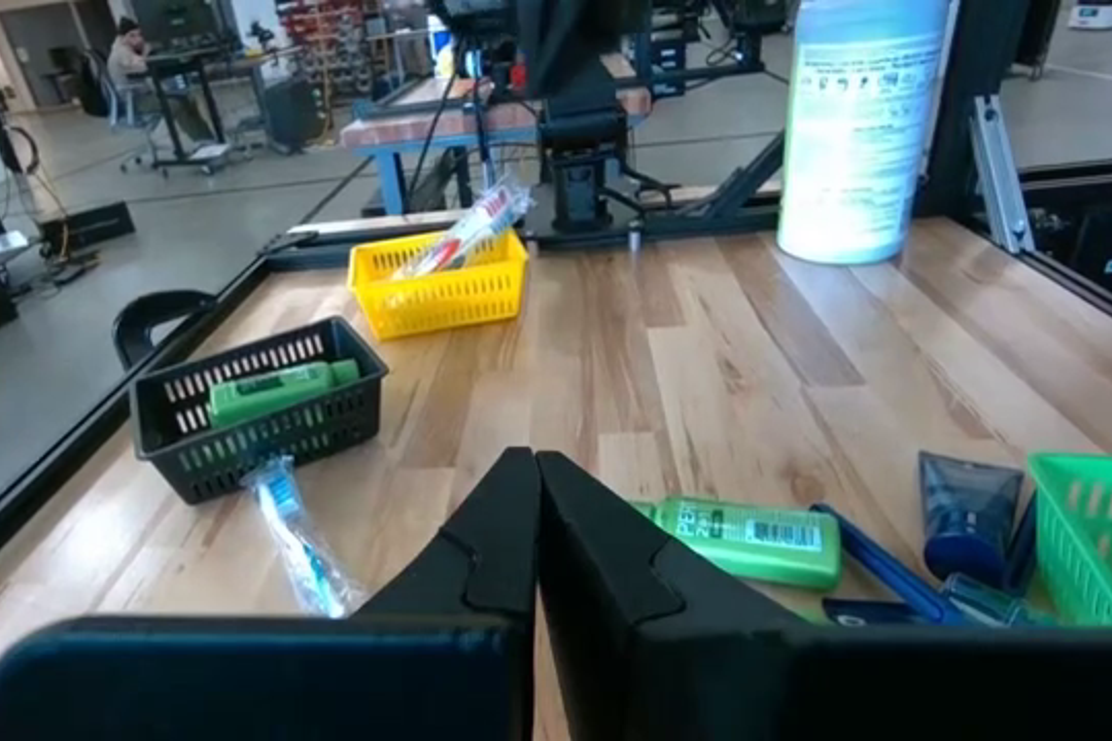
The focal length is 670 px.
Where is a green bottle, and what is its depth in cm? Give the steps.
Position in the image: (250, 398)
Endpoints: (211, 408), (358, 371)
Apparent size = sqrt((358 - 211)^2 + (408 - 371)^2) = 152 px
Physical size: about 9.9 cm
Depth = focal length * physical size / apparent size = 670 * 9.9 / 152 = 43.6 cm
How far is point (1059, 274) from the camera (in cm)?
52.4
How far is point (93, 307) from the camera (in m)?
3.29
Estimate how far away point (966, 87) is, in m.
0.60
